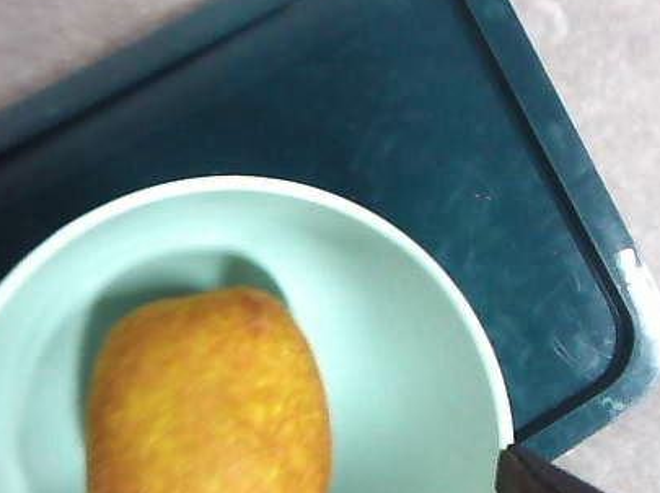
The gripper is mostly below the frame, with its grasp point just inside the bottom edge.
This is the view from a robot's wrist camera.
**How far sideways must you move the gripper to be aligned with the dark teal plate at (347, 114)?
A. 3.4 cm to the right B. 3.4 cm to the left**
A

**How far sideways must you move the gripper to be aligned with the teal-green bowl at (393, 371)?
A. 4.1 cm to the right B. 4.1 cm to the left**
A

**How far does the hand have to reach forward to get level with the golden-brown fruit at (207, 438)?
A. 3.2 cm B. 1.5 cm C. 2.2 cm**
A

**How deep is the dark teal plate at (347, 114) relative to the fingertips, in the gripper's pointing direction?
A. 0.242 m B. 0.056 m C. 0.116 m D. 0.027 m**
C

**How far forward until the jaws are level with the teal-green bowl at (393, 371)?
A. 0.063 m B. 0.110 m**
A

